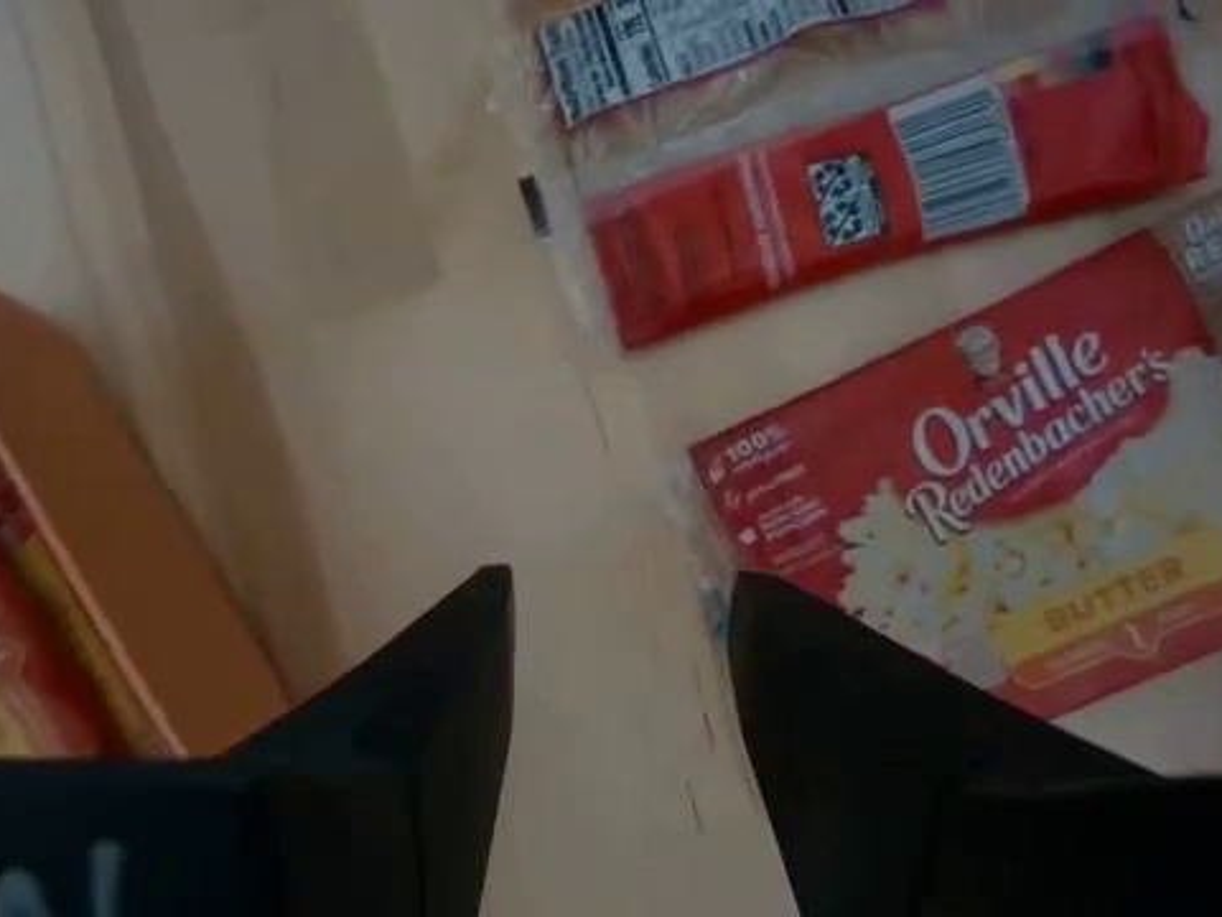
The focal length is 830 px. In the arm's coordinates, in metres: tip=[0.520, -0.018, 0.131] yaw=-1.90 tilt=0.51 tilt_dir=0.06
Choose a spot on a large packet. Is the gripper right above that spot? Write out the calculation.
Large packet: at (1065, 510)
Where the gripper would land: (693, 587)
Error right in the picture: about 0.095 m
Error up in the picture: about 0.019 m
Picture right, in the arm's axes = (cos(yaw), sin(yaw)) = (cos(-1.90), sin(-1.90)) = (-0.323, -0.946)
Picture up, in the arm's axes = (-sin(yaw), cos(yaw)) = (0.946, -0.323)
Move = error right * picture right + error up * picture up = 0.095 * (-0.323, -0.946) + 0.019 * (0.946, -0.323) = (-0.013, -0.096) m
New position = tip + move = (0.520, -0.018) + (-0.013, -0.096) = (0.507, -0.114) m
Distance to move = sqrt((-0.013)^2 + (-0.096)^2) = 0.097 m
Lined up (within 0.02 m)? 0.097 >= 0.02, so no
